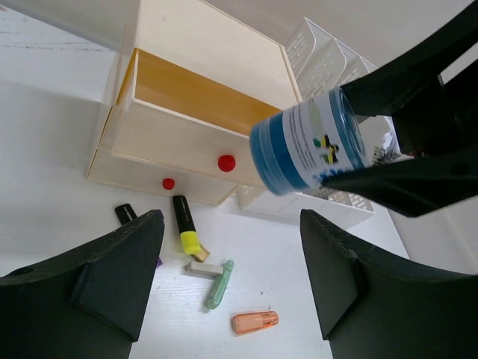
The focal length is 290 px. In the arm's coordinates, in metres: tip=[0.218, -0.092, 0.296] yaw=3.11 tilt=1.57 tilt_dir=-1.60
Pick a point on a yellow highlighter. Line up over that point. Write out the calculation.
Yellow highlighter: pixel (190, 238)
Going straight down, the gripper lands at: (103, 329)
Gap right in the image ≈ 0.085 m
Gap up in the image ≈ 0.132 m
Image right, in the arm's axes = (cos(yaw), sin(yaw)) = (cos(3.11), sin(3.11)) = (-1.000, 0.032)
Image up, in the arm's axes = (-sin(yaw), cos(yaw)) = (-0.032, -1.000)
Move = gap right × image right + gap up × image up = 0.085 × (-1.000, 0.032) + 0.132 × (-0.032, -1.000) = (-0.089, -0.129) m
New position = tip + move = (0.218, -0.092) + (-0.089, -0.129) = (0.129, -0.221) m
Distance to move = √((-0.089)² + (-0.129)²) = 0.157 m
Lined up to begin with (within 0.02 m)? 0.157 ≥ 0.02, so no
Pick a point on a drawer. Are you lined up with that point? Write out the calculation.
Drawer: pixel (110, 170)
Going straight down, the gripper lands at: (103, 329)
Gap right in the image ≈ -0.054 m (measured in the arm's xy plane; from this camera angle, the point appears right of the landing spot)
Gap up in the image ≈ 0.194 m
Image right, in the arm's axes = (cos(yaw), sin(yaw)) = (cos(3.11), sin(3.11)) = (-1.000, 0.032)
Image up, in the arm's axes = (-sin(yaw), cos(yaw)) = (-0.032, -1.000)
Move = gap right × image right + gap up × image up = -0.054 × (-1.000, 0.032) + 0.194 × (-0.032, -1.000) = (0.048, -0.196) m
New position = tip + move = (0.218, -0.092) + (0.048, -0.196) = (0.266, -0.288) m
Distance to move = √(0.048² + (-0.196)²) = 0.202 m
Lined up (within 0.02 m)? 0.202 ≥ 0.02, so no
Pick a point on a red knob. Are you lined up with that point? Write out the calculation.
Red knob: pixel (226, 162)
Going straight down, the gripper lands at: (103, 329)
Gap right in the image ≈ 0.045 m
Gap up in the image ≈ 0.127 m
Image right, in the arm's axes = (cos(yaw), sin(yaw)) = (cos(3.11), sin(3.11)) = (-1.000, 0.032)
Image up, in the arm's axes = (-sin(yaw), cos(yaw)) = (-0.032, -1.000)
Move = gap right × image right + gap up × image up = 0.045 × (-1.000, 0.032) + 0.127 × (-0.032, -1.000) = (-0.049, -0.126) m
New position = tip + move = (0.218, -0.092) + (-0.049, -0.126) = (0.169, -0.218) m
Distance to move = √((-0.049)² + (-0.126)²) = 0.135 m
Lined up (within 0.02 m)? 0.135 ≥ 0.02, so no
